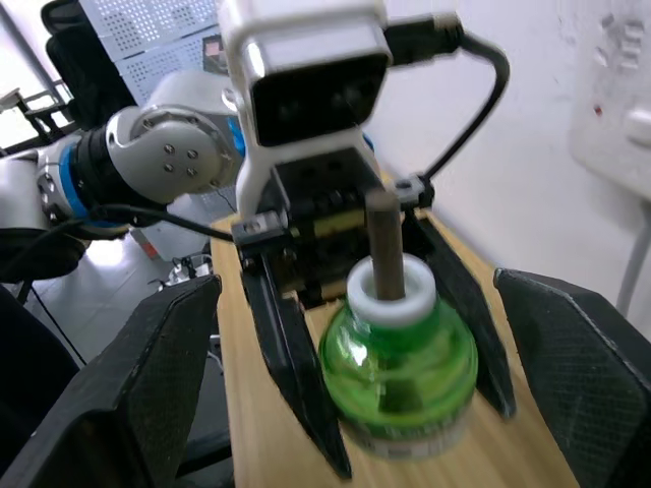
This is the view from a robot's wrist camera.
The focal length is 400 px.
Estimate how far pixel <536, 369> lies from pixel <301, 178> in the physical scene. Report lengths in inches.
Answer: about 3.8 inches
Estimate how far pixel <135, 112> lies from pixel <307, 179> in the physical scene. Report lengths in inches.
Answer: about 5.4 inches
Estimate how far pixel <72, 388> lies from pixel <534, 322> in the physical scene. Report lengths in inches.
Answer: about 3.5 inches
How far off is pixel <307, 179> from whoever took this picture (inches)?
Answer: about 5.8 inches
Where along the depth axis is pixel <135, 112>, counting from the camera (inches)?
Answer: about 8.8 inches
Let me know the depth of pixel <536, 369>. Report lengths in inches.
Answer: about 3.4 inches
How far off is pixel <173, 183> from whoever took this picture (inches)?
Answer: about 9.4 inches
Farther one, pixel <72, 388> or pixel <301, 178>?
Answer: pixel <301, 178>
